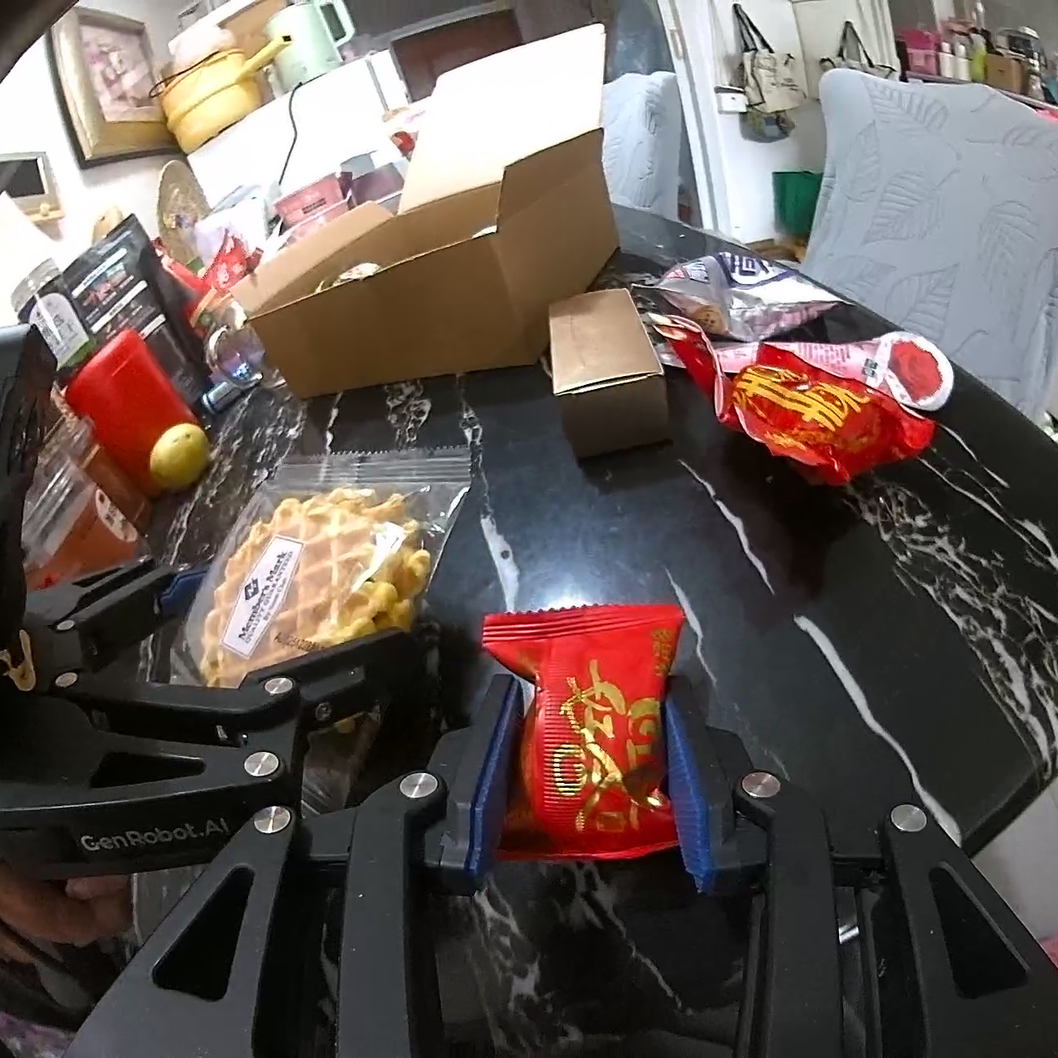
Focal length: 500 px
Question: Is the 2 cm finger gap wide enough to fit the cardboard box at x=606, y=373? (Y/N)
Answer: N.

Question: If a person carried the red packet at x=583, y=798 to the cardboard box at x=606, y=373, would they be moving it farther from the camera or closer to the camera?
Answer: Farther.

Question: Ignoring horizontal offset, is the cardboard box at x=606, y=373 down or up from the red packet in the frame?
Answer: Up.

